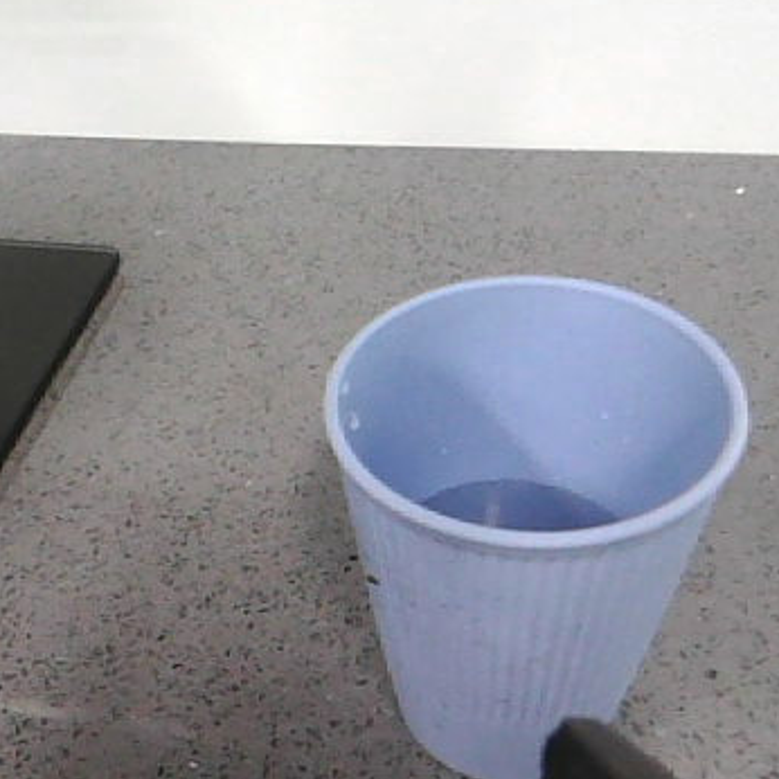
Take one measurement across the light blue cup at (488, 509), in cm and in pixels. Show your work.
Real size ≈ 10.8 cm
Edge pixels: (398, 700), (597, 284)
Size in the image = √((597 - 398)² + (700 - 284)²) = 461 px
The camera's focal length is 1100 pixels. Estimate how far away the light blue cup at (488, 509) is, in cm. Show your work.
Depth = focal length · real size / size in the image = 1100 · 10.8 / 461 = 25.8 cm
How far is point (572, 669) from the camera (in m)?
0.23
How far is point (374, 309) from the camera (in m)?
0.42
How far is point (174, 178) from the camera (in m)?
0.51
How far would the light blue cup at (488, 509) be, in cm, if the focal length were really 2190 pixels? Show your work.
Depth = focal length · real size / size in the image = 2190 · 10.8 / 461 = 51.3 cm
